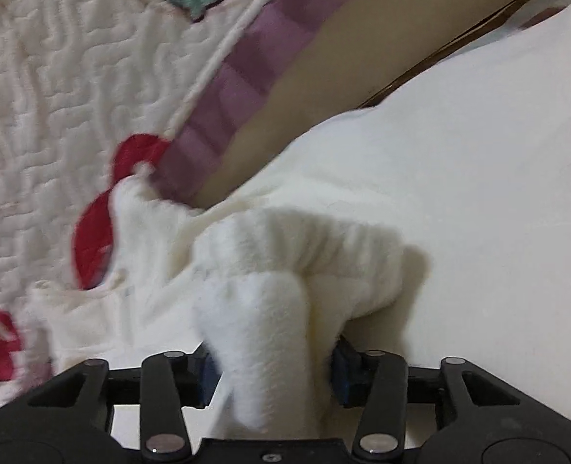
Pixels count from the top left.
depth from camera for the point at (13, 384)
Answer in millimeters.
399 millimeters
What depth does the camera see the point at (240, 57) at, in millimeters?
272 millimeters
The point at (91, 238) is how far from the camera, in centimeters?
32.4 centimeters
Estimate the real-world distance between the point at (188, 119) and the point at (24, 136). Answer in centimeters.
15.8 centimeters
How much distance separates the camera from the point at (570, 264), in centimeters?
11.1 centimeters
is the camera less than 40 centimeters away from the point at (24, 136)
Yep
